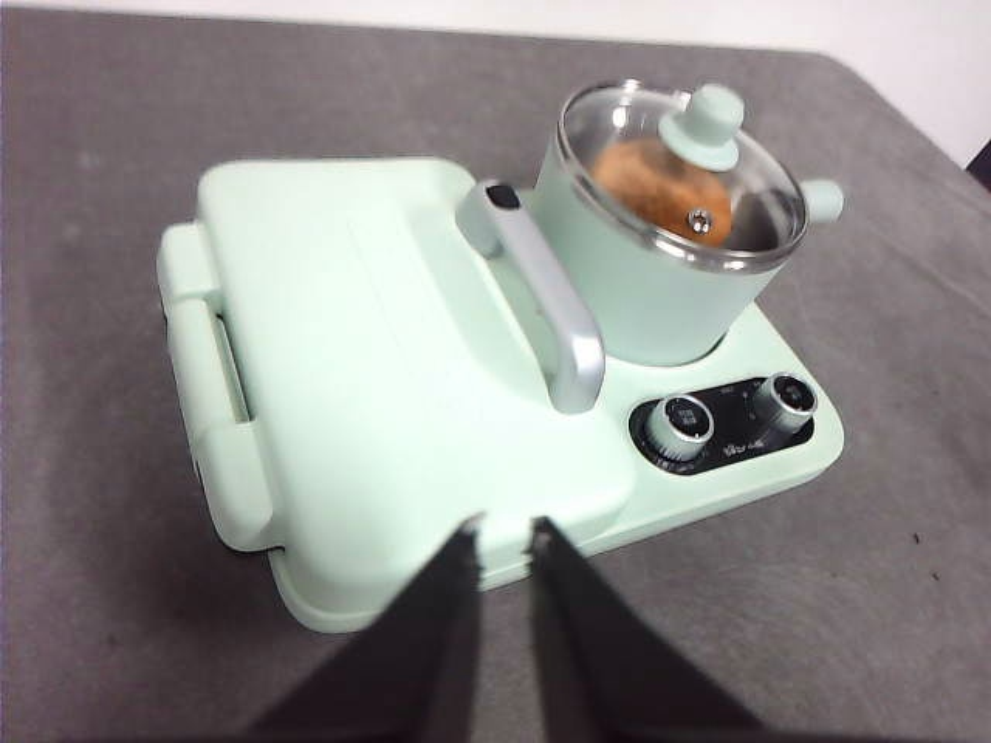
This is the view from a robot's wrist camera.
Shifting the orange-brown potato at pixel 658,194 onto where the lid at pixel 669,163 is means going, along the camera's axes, 6 mm to the right, 18 mm up and 2 mm forward.
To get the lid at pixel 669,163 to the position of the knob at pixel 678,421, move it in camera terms 2 mm to the right, 147 mm down and 15 mm back.
